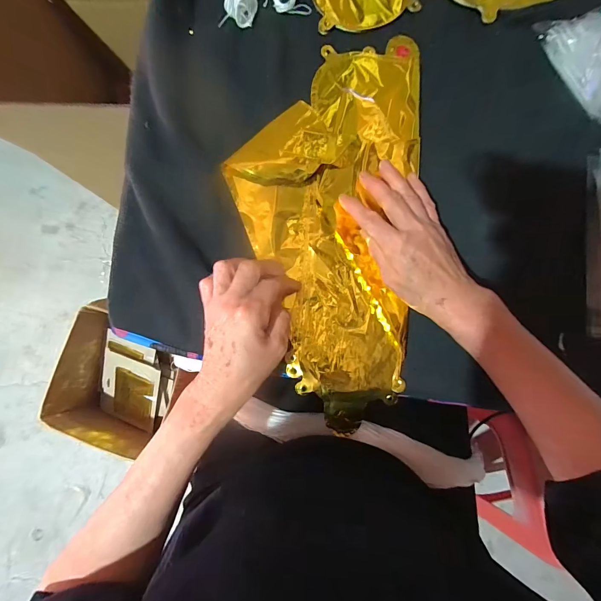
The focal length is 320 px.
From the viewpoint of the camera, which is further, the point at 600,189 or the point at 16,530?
the point at 16,530

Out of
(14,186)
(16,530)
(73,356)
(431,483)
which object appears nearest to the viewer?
(431,483)

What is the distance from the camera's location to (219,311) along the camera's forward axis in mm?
297

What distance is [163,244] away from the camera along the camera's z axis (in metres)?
0.365

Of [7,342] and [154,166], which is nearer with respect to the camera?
[154,166]

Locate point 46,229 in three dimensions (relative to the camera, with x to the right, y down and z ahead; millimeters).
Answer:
(-878, -246, 1121)

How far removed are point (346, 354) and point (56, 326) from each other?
3.746ft

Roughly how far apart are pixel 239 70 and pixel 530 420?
48.3 centimetres

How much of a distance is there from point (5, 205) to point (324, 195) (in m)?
1.325

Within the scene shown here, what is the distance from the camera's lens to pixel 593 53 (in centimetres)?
33.6

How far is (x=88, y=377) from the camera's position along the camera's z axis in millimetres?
844

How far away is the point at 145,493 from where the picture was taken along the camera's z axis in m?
0.275

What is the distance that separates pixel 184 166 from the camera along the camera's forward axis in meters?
0.379

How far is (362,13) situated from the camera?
38.2 centimetres

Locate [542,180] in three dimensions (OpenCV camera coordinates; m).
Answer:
(0.268, -0.133, 0.359)

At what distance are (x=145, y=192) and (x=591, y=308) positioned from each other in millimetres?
500

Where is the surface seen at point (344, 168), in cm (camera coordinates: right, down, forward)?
(5.0, -15.0, 36.9)

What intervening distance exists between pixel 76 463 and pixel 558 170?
4.509ft

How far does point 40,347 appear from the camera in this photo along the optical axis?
106.5 centimetres

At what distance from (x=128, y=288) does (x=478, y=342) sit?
36.7 cm

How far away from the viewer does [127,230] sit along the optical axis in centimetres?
37.0

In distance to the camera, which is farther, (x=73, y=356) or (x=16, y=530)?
(x=16, y=530)

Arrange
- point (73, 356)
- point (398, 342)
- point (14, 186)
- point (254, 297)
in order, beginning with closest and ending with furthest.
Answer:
1. point (254, 297)
2. point (398, 342)
3. point (73, 356)
4. point (14, 186)
